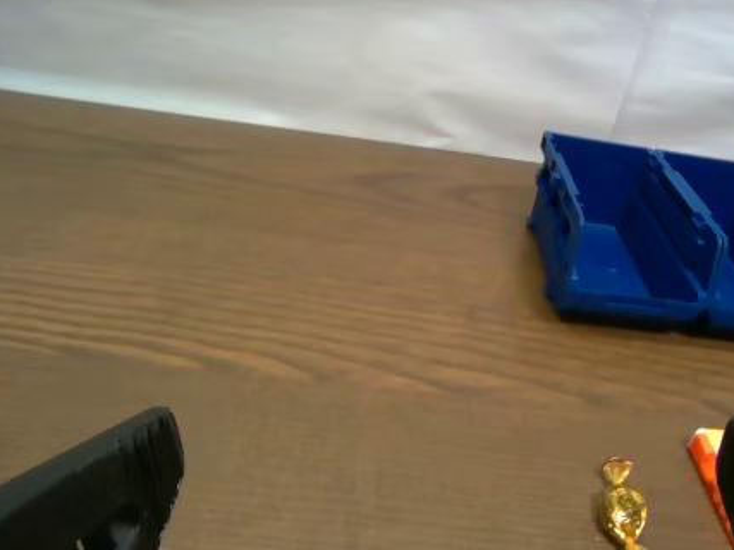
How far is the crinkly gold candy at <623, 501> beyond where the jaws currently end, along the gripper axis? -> 13 centimetres
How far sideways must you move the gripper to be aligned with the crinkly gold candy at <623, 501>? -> 9 centimetres to the right
